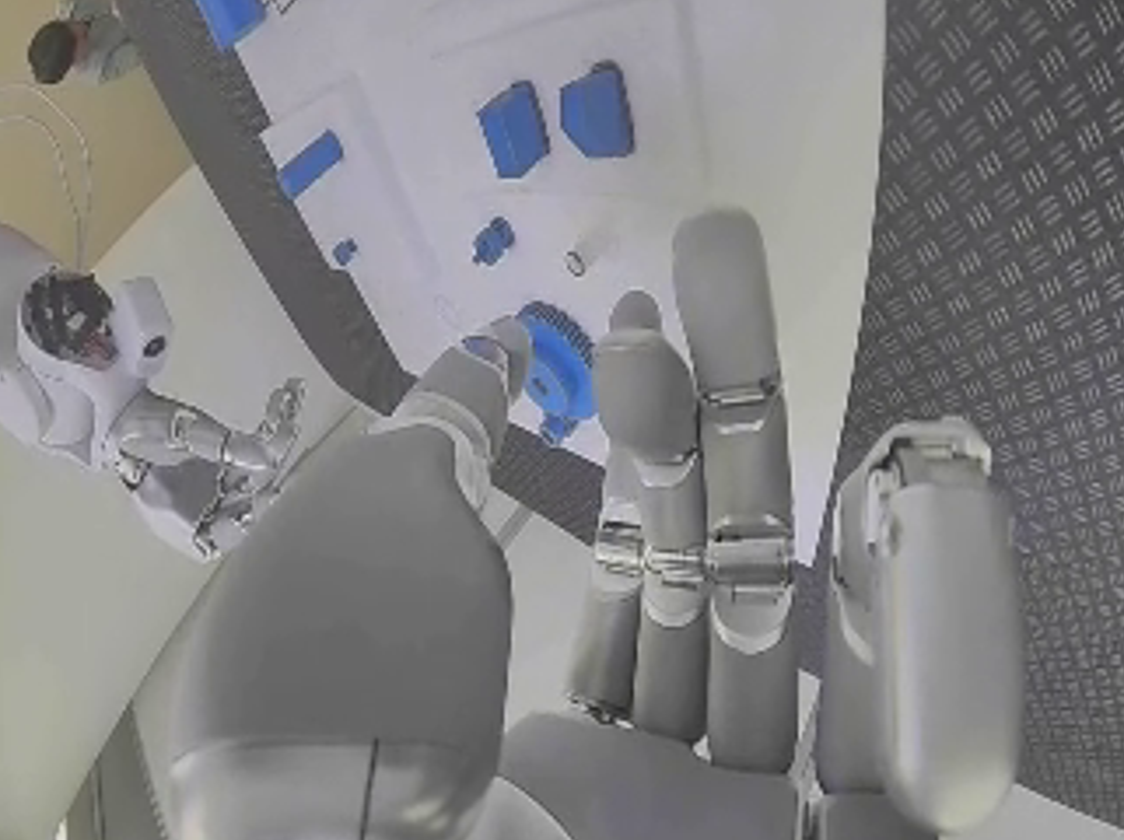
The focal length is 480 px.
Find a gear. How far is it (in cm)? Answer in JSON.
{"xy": [554, 372], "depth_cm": 22.5}
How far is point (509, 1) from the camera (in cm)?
12.7
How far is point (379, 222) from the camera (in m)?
0.260
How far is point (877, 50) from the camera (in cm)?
8.1
